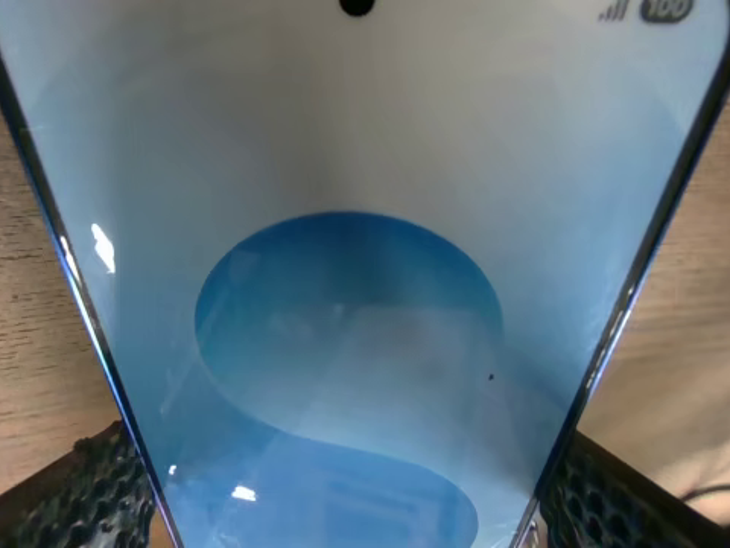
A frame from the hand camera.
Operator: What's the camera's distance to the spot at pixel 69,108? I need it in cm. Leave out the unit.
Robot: 5.5
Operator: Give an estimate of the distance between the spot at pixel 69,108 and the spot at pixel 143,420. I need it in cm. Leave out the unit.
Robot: 4.9
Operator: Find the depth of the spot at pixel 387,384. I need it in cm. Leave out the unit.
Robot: 7.3
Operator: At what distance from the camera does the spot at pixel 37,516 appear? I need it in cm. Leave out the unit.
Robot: 5.9
